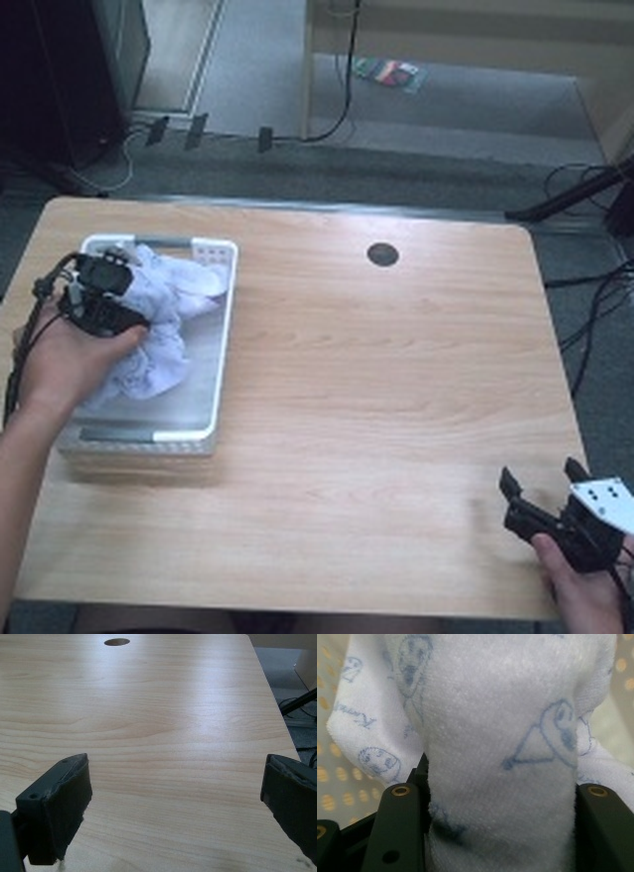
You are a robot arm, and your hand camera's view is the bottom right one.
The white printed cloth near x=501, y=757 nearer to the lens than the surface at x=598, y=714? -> yes
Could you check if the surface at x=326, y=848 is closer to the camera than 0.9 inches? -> no
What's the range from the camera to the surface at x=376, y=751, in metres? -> 0.109
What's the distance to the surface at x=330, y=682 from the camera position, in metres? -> 0.136
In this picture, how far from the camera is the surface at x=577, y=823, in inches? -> 3.0
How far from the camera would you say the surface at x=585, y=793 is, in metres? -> 0.077
